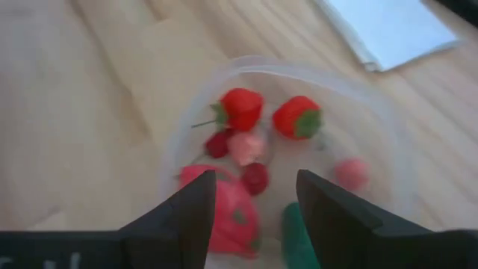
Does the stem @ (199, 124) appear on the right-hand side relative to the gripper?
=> No.
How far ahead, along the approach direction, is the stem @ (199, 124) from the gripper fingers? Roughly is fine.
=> About 126mm.
